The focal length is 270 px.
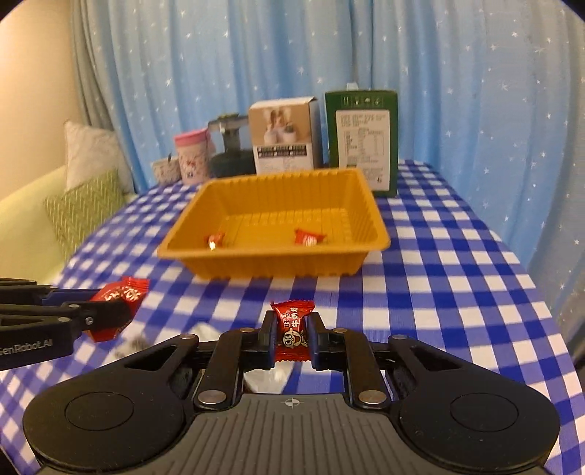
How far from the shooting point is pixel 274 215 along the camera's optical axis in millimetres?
465

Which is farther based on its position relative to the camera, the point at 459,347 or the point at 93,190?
the point at 93,190

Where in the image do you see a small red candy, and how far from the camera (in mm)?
(292, 328), 125 mm

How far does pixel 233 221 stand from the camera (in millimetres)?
466

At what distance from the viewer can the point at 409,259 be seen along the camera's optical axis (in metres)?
0.34

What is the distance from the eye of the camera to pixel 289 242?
397 mm

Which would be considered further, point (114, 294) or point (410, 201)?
point (410, 201)

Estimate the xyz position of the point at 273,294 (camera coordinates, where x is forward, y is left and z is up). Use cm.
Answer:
(31.9, 2.2, -4.9)

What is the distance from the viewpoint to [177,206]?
0.57m

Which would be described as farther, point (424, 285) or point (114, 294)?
point (424, 285)

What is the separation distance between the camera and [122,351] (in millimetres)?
235

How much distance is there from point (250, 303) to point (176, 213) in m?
0.33

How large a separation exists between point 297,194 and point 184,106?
0.81 m

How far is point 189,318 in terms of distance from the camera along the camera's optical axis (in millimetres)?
300

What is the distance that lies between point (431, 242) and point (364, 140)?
20.9 centimetres

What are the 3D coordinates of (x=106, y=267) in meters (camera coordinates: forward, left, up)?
(0.402, 0.329, -0.025)

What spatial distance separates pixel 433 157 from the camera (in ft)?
2.29

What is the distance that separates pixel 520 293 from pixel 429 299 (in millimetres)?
137
